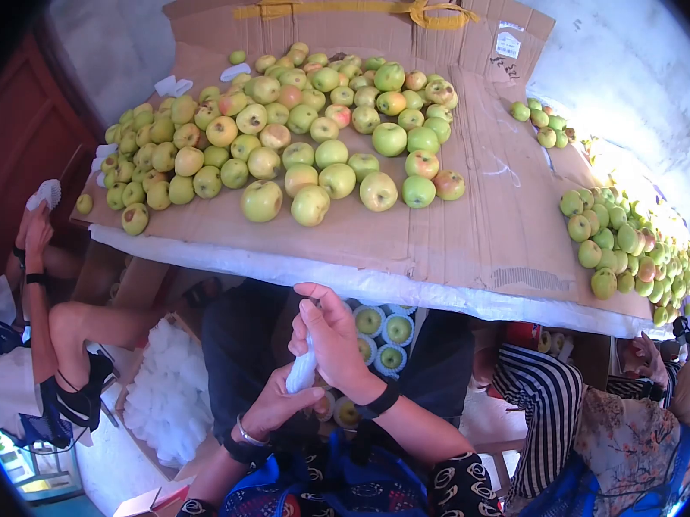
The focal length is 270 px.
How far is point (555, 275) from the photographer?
410 mm

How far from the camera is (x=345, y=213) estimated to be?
1.502 ft

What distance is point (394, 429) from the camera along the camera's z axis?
28.0cm

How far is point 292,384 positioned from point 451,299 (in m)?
0.281

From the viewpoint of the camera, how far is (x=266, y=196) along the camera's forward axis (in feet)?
1.331

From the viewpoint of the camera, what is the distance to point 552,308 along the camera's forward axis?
39.7 cm

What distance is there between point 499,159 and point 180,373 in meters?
0.897

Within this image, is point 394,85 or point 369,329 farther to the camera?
point 369,329

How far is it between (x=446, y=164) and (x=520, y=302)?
32.1 centimetres

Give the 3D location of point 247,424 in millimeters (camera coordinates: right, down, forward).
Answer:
(-126, 208, 270)

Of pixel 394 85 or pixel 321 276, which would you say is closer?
pixel 321 276

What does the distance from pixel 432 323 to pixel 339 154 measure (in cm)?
39.1

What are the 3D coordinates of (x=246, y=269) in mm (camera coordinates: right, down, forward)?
(-165, 18, 424)

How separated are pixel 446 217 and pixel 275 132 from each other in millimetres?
362

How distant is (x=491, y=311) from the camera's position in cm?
39.9

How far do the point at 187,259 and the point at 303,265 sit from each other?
0.225 metres

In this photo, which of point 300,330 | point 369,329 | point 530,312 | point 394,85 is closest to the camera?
point 300,330

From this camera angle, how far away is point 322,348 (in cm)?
27.1

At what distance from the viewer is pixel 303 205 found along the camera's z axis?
393 mm

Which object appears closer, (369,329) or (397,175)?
(397,175)

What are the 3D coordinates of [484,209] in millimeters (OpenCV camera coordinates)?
(276, -101, 470)

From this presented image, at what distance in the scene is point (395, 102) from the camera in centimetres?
50.0

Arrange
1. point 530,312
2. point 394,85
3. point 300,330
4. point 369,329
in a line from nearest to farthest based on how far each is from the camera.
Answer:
point 300,330 → point 530,312 → point 394,85 → point 369,329
